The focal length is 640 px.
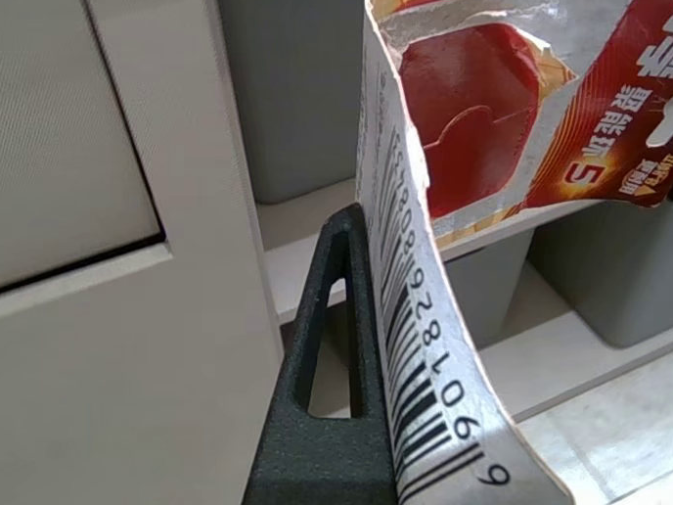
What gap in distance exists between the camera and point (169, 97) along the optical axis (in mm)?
322

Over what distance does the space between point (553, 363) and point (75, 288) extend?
29.34 inches

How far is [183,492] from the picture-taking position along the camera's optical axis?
2.039 ft

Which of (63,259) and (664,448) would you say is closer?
(63,259)

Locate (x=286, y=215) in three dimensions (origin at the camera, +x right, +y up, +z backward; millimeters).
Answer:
(-46, 33, -583)

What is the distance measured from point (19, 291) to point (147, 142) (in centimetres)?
12.9

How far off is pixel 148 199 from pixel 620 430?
2.583ft

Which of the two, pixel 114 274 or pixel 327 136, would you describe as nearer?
pixel 114 274

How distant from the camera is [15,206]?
34.0 centimetres

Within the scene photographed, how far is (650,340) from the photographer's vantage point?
960mm

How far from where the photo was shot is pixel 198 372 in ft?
1.626

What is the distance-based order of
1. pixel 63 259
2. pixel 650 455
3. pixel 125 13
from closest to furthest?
pixel 125 13 < pixel 63 259 < pixel 650 455

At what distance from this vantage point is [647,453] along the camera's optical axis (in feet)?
2.905

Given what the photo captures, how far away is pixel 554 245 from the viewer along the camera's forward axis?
3.191 ft

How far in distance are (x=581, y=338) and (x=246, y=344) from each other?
2.106 ft

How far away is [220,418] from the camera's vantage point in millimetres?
558

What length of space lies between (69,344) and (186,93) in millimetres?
192

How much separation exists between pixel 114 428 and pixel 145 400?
36mm

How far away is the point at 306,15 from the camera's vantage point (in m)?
0.456

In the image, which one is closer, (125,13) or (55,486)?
(125,13)

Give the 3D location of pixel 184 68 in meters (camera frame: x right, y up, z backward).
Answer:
(-0.075, 0.091, -0.315)

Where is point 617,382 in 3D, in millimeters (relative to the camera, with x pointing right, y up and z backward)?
(411, -190, -960)

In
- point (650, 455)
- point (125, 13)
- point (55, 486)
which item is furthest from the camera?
point (650, 455)
